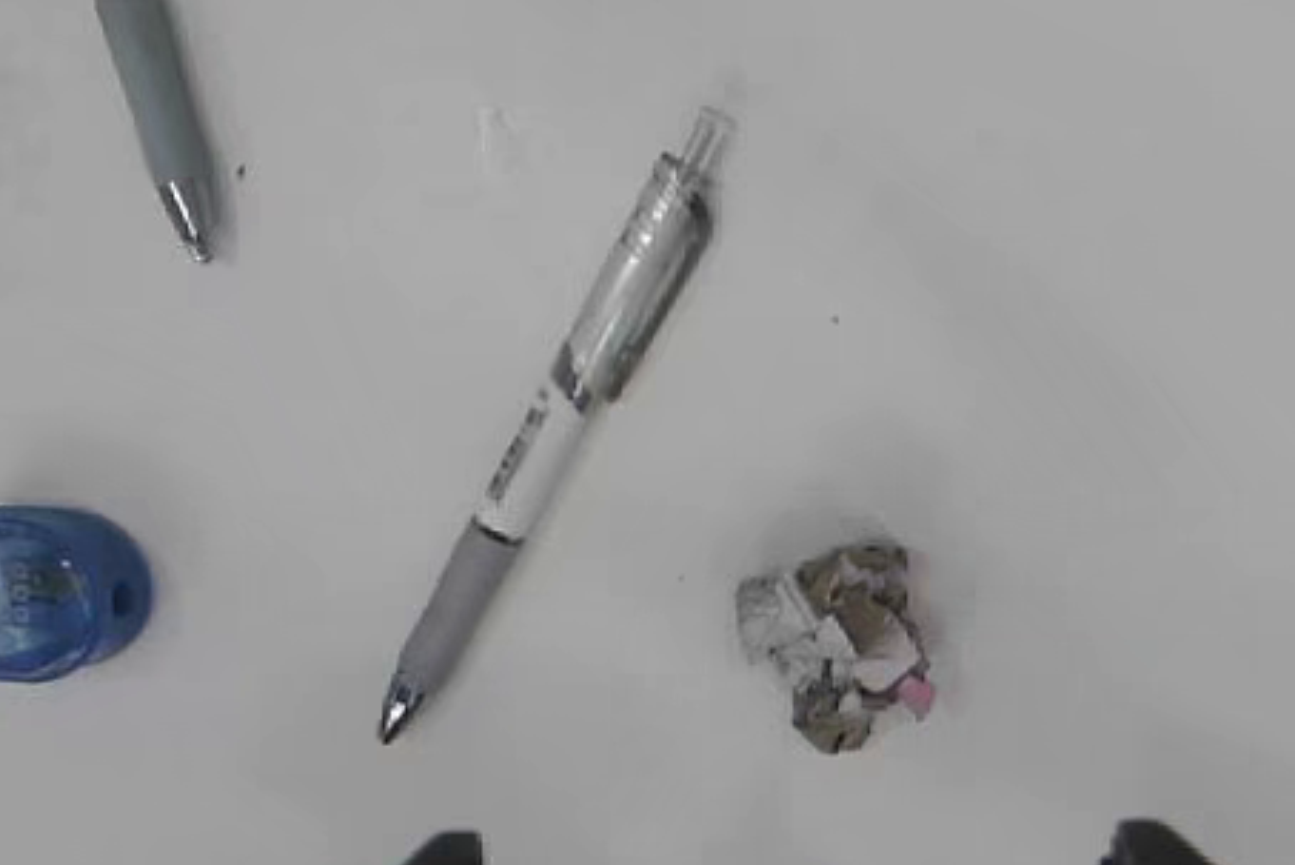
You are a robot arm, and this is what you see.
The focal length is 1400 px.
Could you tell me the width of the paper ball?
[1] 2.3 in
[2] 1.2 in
2
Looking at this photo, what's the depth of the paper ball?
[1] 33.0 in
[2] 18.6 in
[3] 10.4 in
3
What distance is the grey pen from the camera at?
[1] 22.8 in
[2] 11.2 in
2
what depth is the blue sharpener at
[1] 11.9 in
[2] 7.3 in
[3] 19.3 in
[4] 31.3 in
1
